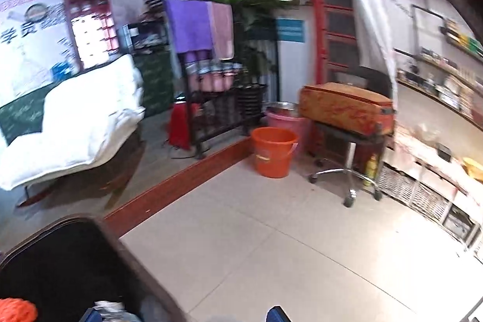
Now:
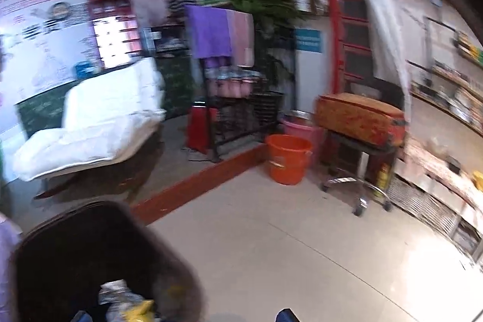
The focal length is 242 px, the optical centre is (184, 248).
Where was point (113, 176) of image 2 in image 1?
[95, 179]
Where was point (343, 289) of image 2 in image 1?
[337, 284]
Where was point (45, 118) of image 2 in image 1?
[25, 123]
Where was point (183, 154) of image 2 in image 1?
[165, 152]
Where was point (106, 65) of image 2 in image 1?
[85, 64]
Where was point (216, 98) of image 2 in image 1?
[197, 93]
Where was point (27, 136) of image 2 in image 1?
[7, 143]
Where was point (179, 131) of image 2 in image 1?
[160, 128]
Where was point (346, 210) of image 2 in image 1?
[335, 201]
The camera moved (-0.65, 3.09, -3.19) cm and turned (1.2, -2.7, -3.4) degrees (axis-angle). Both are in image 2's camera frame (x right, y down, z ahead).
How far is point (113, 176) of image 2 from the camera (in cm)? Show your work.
In image 1: (95, 179)
Lens distortion: too large to triangulate
Depth ≈ 146.7 cm
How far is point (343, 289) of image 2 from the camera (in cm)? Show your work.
In image 1: (337, 284)
Lens distortion: too large to triangulate
Depth ≈ 82.5 cm
